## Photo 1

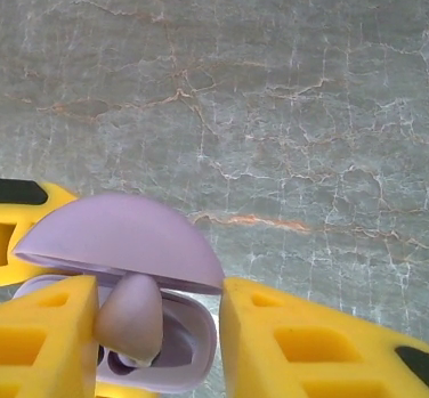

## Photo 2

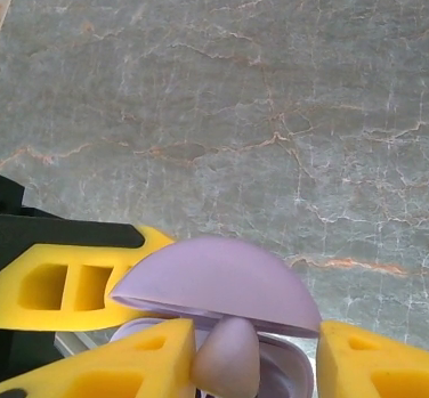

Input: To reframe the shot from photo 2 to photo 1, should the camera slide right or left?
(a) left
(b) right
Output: (b) right
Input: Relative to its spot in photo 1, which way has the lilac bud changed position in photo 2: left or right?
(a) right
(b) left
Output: (a) right
